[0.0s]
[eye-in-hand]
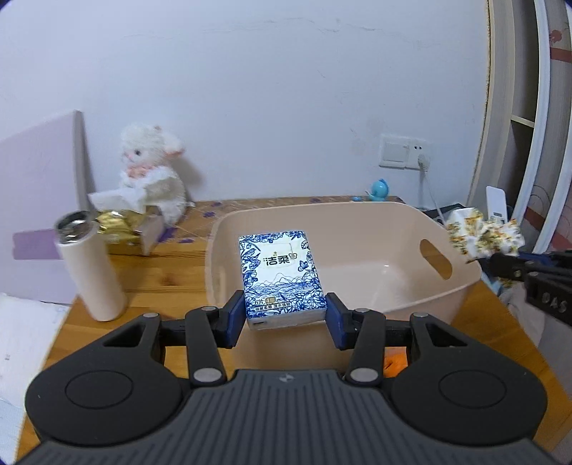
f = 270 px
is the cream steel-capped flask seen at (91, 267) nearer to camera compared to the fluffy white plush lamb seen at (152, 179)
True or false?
true
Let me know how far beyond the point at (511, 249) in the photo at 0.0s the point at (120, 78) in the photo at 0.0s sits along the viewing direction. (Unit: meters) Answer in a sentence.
The range offset of the point at (120, 78) in the photo at 0.0s beyond the point at (511, 249) in the photo at 0.0s is 0.310 metres.
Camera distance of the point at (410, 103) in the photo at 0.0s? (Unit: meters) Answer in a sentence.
In camera coordinates, the point at (410, 103) in the photo at 0.0s has a depth of 0.610 metres.
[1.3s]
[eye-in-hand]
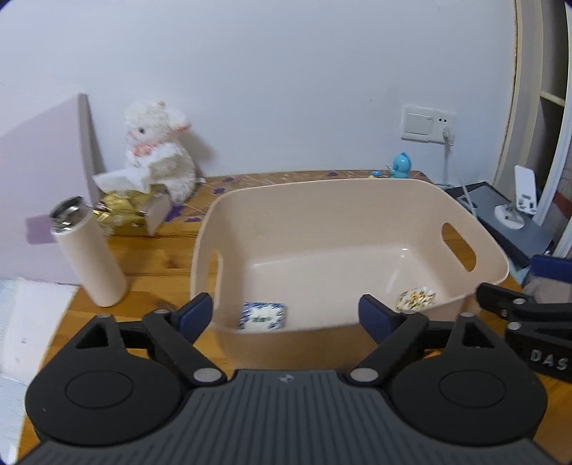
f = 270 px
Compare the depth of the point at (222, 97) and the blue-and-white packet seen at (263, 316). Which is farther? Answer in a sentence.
As for the point at (222, 97) and the blue-and-white packet seen at (263, 316), the farther away is the point at (222, 97).
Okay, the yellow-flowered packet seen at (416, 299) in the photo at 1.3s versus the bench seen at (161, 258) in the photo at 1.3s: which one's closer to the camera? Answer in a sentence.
Out of the yellow-flowered packet seen at (416, 299) in the photo at 1.3s and the bench seen at (161, 258) in the photo at 1.3s, closest to the camera is the yellow-flowered packet.
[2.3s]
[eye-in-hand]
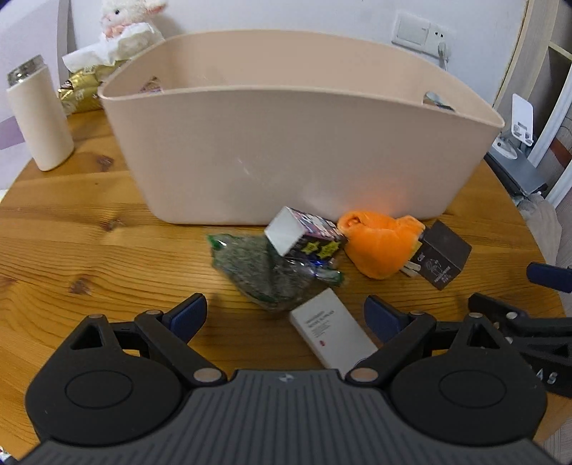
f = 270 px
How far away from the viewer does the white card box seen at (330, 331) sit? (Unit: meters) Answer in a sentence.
Looking through the camera, the white card box seen at (330, 331) is about 0.152 metres away.
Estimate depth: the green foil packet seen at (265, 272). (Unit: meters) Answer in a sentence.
Along the camera's viewing axis, the green foil packet seen at (265, 272) is 0.161 metres out.
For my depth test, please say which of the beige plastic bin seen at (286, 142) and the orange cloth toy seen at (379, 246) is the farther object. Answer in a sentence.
Between the beige plastic bin seen at (286, 142) and the orange cloth toy seen at (379, 246), the one lying at greater depth is the orange cloth toy.
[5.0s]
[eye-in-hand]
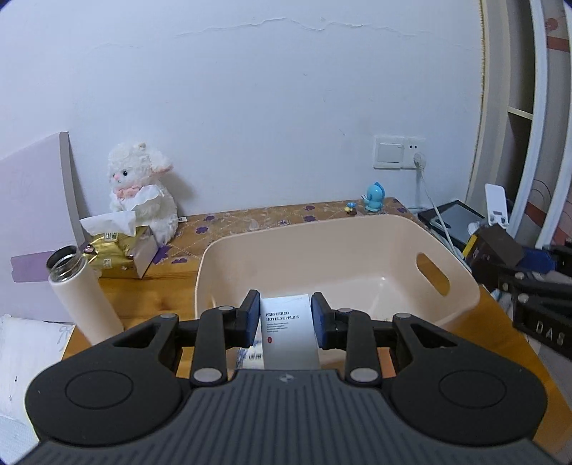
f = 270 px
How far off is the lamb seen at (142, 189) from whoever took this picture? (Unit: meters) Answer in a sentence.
From the viewpoint of this photo, the lamb seen at (142, 189) is 0.489 metres away.
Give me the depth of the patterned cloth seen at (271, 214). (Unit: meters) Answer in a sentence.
The camera's distance to the patterned cloth seen at (271, 214) comes out to 0.654 metres.
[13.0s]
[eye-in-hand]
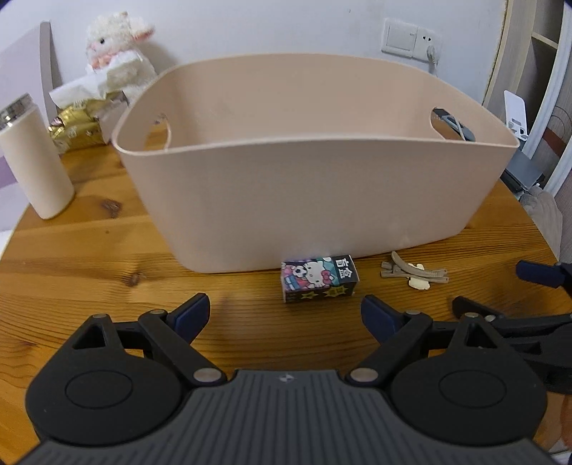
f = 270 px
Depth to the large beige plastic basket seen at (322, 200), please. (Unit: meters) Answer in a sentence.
The range from the camera to the large beige plastic basket seen at (322, 200) is 0.141 metres.
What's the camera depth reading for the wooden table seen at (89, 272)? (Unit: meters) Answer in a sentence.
Looking through the camera, the wooden table seen at (89, 272) is about 0.198 metres away.
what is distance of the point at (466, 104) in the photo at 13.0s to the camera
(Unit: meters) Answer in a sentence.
The camera is separated from the point at (466, 104) in the photo at 13.0s by 0.205 metres.
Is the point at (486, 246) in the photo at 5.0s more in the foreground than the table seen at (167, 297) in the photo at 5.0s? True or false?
true
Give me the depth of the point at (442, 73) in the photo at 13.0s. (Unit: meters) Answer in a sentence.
The z-distance from the camera to the point at (442, 73) in the photo at 13.0s is 0.541 metres.
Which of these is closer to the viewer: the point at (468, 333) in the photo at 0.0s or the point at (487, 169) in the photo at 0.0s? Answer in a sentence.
Between the point at (468, 333) in the photo at 0.0s and the point at (487, 169) in the photo at 0.0s, the one more in the foreground is the point at (468, 333) in the photo at 0.0s.
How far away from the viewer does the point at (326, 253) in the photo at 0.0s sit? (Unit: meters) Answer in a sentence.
The picture puts the point at (326, 253) in the photo at 0.0s at a depth of 0.418 metres.
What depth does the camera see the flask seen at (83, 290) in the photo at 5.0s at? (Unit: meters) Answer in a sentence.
The flask seen at (83, 290) in the photo at 5.0s sits 0.259 metres from the camera.
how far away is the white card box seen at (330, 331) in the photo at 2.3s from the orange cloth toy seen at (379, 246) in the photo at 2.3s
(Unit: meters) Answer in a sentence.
The estimated distance from the white card box seen at (330, 331) in the photo at 2.3s to the orange cloth toy seen at (379, 246) in the photo at 2.3s is 0.068 metres.
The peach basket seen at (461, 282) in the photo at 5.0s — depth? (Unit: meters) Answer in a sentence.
The camera is separated from the peach basket seen at (461, 282) in the photo at 5.0s by 0.270 metres.
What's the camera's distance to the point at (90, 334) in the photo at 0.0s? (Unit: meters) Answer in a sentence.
Along the camera's viewing axis, the point at (90, 334) in the photo at 0.0s is 0.289 metres out.
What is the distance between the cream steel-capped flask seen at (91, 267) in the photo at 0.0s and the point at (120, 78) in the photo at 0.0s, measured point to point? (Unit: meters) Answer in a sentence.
The real-world distance between the cream steel-capped flask seen at (91, 267) in the photo at 0.0s and the point at (120, 78) in the photo at 0.0s is approximately 0.491 metres.
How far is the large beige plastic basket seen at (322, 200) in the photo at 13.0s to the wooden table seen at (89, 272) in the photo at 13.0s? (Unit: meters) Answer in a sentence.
The actual distance between the large beige plastic basket seen at (322, 200) in the photo at 13.0s and the wooden table seen at (89, 272) in the photo at 13.0s is close to 0.218 metres.
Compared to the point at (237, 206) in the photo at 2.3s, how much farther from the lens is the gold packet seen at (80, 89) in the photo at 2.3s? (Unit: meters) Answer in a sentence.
With the point at (237, 206) in the photo at 2.3s set to zero depth, the gold packet seen at (80, 89) in the photo at 2.3s sits at 0.134 metres.
